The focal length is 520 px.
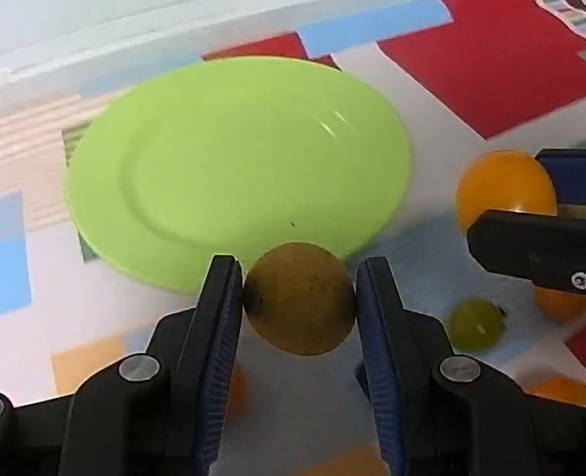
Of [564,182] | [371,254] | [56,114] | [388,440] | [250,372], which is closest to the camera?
[388,440]

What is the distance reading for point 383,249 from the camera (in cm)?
28.9

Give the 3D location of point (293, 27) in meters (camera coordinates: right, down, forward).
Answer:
(0.000, -0.179, 0.420)

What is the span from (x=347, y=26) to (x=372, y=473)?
365 millimetres

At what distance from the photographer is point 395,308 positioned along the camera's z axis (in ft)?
0.338

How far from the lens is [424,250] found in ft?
0.939

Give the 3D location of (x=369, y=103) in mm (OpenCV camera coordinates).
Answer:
(53, -91, 347)

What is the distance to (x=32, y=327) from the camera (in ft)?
0.853

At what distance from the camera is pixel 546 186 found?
141 mm

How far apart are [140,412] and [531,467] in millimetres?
58

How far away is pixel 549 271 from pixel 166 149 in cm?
27.7

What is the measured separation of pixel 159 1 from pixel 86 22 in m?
0.062

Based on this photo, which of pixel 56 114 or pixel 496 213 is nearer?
pixel 496 213

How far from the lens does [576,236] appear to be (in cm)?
11.4

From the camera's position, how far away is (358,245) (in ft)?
0.880

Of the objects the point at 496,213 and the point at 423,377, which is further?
the point at 496,213

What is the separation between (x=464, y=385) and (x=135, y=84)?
369mm

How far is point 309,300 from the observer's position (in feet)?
0.388

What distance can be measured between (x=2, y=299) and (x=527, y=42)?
476 millimetres

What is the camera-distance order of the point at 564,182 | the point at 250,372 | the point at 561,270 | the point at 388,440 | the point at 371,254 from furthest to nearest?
the point at 371,254, the point at 250,372, the point at 564,182, the point at 561,270, the point at 388,440

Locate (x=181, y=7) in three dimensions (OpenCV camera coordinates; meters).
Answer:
(-0.092, -0.184, 0.385)

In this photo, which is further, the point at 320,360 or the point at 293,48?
the point at 293,48

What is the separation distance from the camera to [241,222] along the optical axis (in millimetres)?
300
